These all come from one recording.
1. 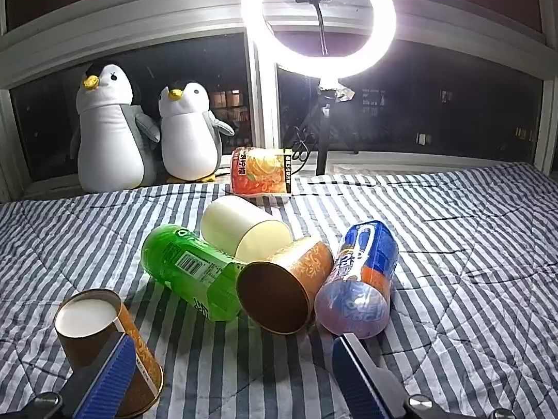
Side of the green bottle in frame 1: left.
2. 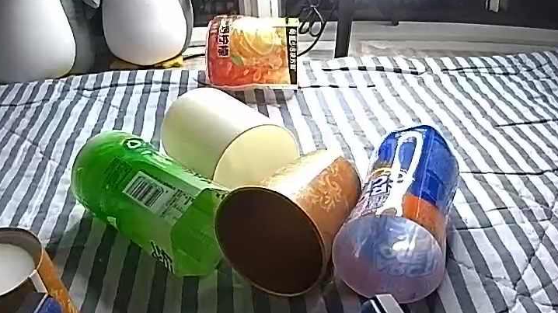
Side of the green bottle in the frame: left.
